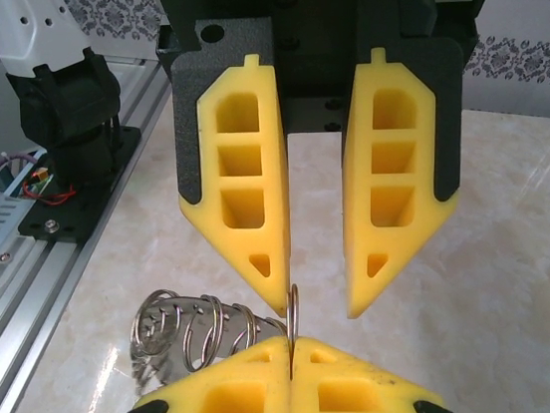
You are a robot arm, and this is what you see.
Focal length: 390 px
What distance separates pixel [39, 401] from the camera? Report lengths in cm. 30 centimeters
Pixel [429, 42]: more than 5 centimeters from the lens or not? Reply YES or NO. YES
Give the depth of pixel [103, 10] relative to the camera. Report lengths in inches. 26 inches
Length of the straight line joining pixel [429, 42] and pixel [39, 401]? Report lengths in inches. 14 inches
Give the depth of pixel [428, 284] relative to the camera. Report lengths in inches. 16 inches
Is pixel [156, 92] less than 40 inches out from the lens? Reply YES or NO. YES
